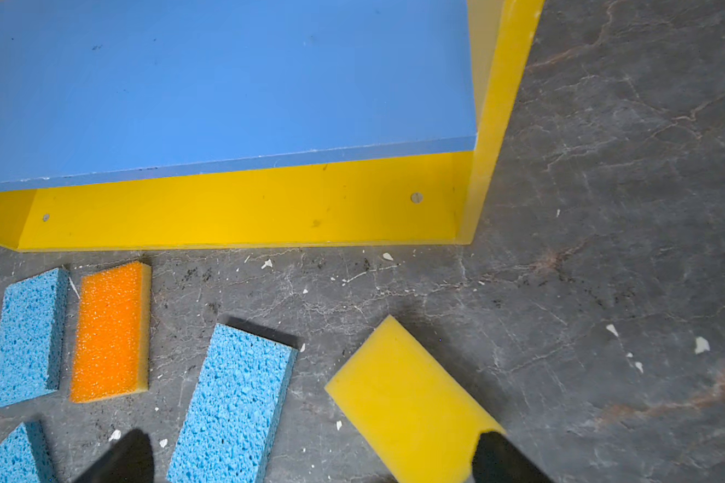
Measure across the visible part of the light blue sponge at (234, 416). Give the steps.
Physical size ≈ 7.7 cm
Edges: (190, 404), (277, 429)
Size in pixels = √((277 − 190)² + (429 − 404)²) = 91 px
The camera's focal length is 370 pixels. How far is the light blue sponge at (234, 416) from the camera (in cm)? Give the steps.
Distance = focal length × physical size / size in pixels = 370 × 7.7 / 91 = 31.3 cm
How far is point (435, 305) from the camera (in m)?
0.291
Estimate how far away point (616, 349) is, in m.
0.248
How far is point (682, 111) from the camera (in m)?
0.285
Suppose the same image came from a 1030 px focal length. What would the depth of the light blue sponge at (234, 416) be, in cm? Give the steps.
Distance = focal length × physical size / size in pixels = 1030 × 7.7 / 91 = 87.2 cm
